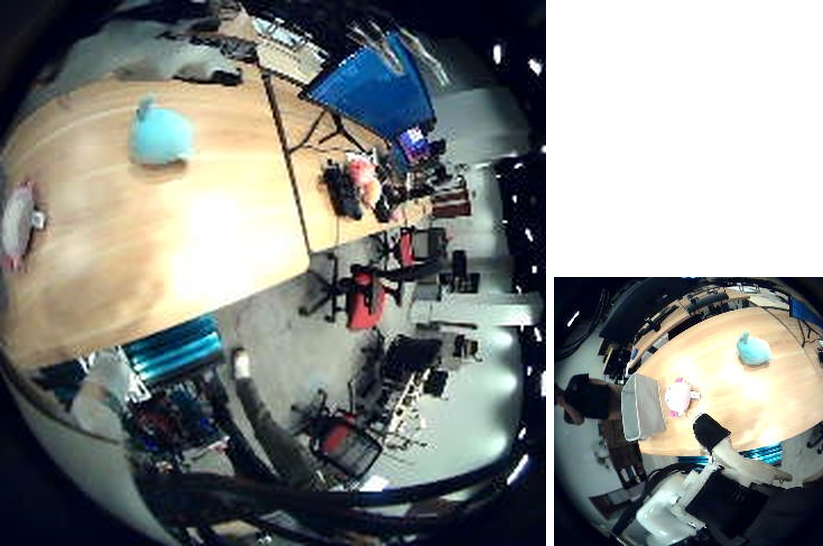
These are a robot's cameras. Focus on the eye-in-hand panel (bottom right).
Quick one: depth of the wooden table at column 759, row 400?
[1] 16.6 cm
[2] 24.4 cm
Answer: 2
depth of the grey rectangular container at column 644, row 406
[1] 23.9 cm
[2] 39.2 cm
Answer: 2
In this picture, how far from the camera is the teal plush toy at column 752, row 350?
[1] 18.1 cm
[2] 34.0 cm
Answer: 1
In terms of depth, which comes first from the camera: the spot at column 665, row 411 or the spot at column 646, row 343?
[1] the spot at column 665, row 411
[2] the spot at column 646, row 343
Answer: 1
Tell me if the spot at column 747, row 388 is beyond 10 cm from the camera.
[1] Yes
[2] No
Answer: 1
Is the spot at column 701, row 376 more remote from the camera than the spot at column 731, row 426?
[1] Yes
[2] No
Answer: 1
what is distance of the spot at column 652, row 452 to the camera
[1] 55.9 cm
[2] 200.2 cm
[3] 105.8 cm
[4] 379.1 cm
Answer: 1
